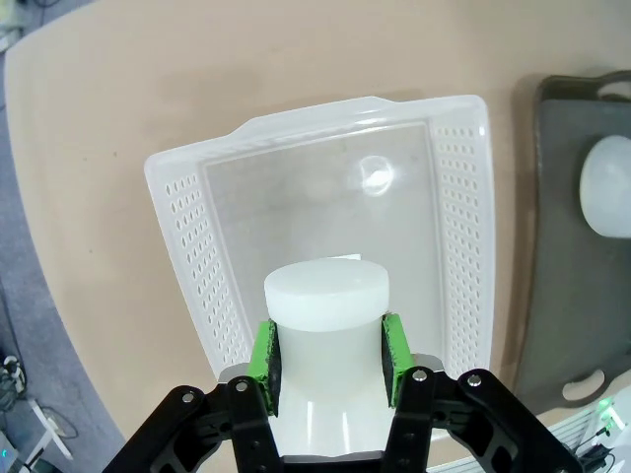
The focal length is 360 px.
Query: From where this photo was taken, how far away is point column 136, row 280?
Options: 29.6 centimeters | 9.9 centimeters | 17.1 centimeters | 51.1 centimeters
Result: 29.6 centimeters
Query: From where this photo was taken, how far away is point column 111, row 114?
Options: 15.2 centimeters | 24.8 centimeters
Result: 24.8 centimeters
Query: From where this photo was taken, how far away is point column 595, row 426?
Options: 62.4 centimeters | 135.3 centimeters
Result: 62.4 centimeters
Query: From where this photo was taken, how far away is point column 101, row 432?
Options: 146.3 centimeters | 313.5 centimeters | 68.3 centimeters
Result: 146.3 centimeters
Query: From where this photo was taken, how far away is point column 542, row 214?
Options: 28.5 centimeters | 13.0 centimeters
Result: 28.5 centimeters
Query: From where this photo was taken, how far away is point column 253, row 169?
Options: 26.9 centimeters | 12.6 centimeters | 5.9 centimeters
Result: 26.9 centimeters
